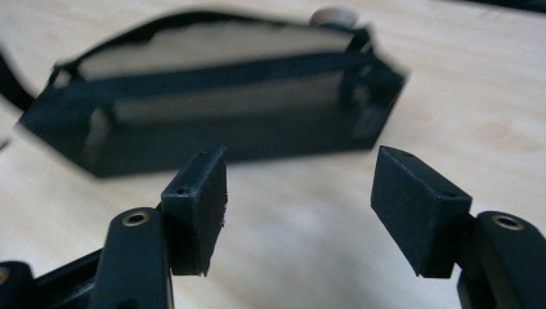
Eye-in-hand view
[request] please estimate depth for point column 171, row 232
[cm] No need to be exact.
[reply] Around 7 centimetres
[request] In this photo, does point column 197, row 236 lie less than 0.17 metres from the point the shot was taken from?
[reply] Yes
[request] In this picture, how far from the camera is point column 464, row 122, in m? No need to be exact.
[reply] Around 0.20 metres
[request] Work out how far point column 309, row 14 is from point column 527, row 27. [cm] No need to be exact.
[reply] Around 21 centimetres
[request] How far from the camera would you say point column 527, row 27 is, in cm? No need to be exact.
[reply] Around 27 centimetres
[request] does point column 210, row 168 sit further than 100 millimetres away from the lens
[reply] No
